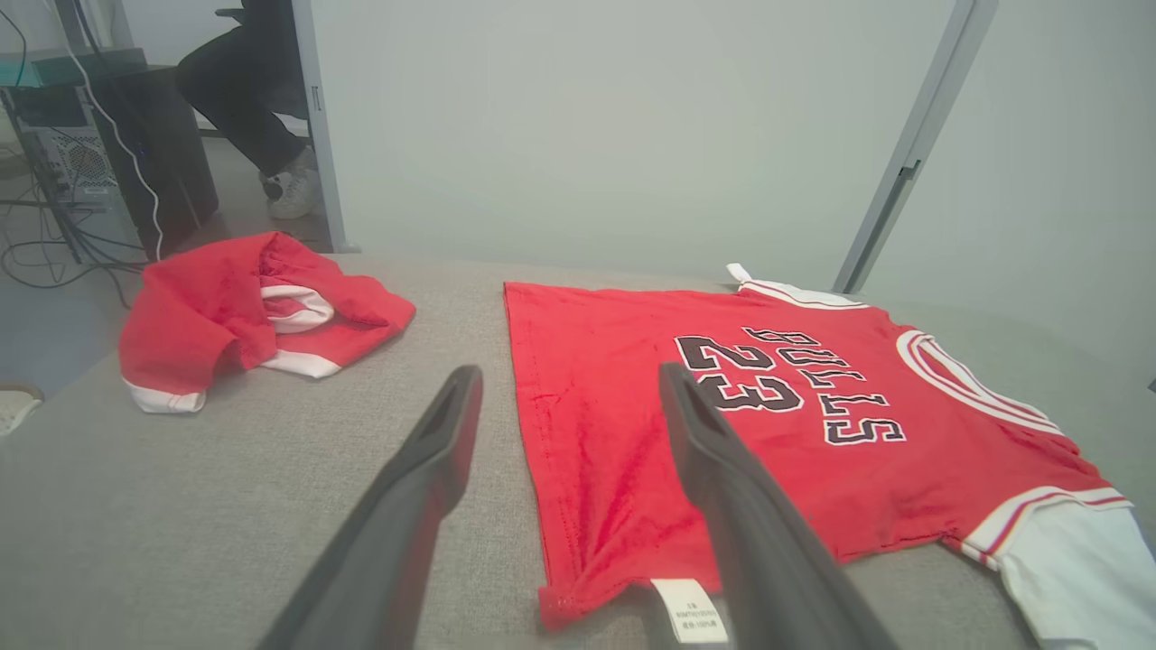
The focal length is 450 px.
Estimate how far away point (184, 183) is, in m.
1.385
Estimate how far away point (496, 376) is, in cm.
33.2
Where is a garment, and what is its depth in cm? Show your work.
Location: (250, 303)
Endpoints: (240, 238), (275, 368)
Apparent span = sqrt((275 - 240)^2 + (368 - 238)^2) = 135 px
Real span ≈ 10.1 cm
Distance = focal length * real span / apparent span = 450 * 10.1 / 135 = 33.7 cm
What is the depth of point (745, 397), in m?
0.333
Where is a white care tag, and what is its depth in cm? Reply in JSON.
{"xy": [696, 619], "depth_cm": 19.1}
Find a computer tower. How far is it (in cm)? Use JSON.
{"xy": [134, 102], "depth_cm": 110.5}
